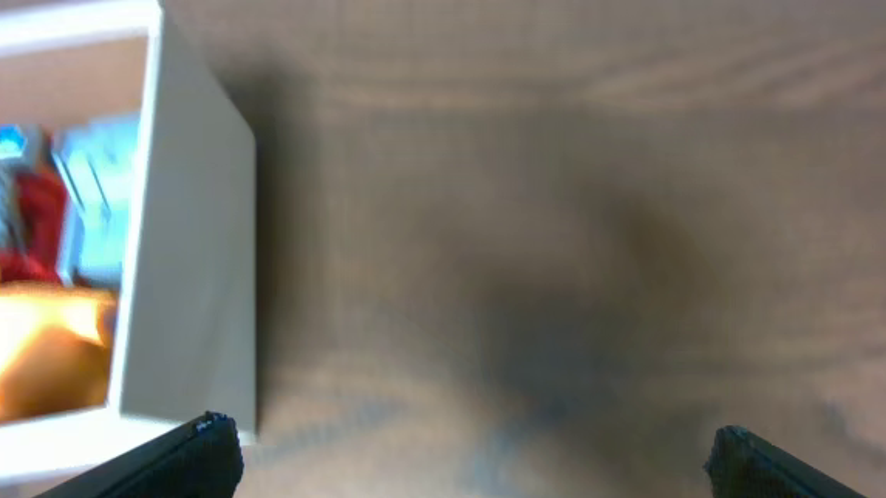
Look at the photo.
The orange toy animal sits 200 mm from the gripper's fingertips.
